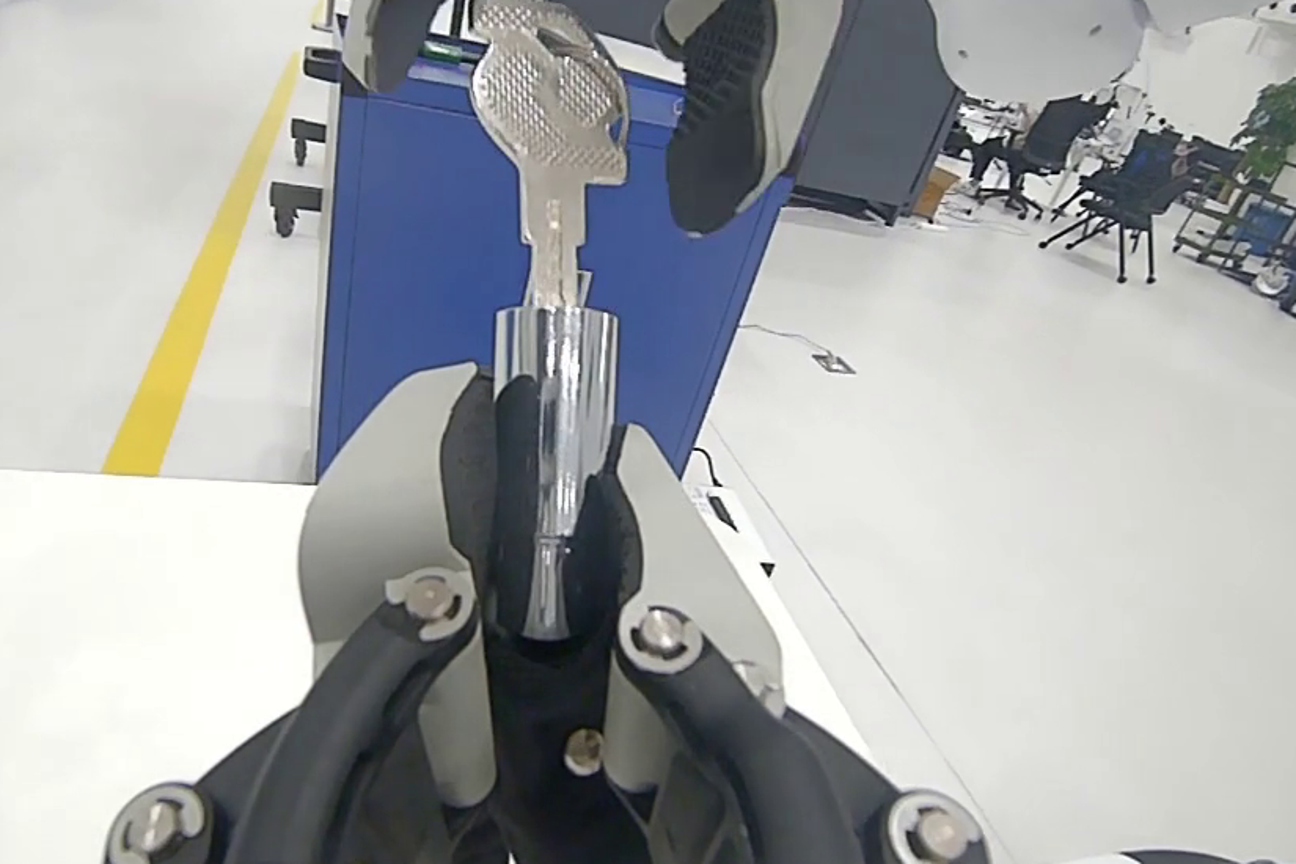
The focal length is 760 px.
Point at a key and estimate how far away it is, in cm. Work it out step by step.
Position in the image: (549, 95)
Opposite edges: (549, 2), (549, 305)
Size in the image = 305 - 2 = 303 px
Physical size ~ 4.9 cm
Depth = focal length * physical size / size in the image = 760 * 4.9 / 303 = 12.3 cm
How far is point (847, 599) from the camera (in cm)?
162.4
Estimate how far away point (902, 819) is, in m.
0.071
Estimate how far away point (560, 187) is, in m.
0.122
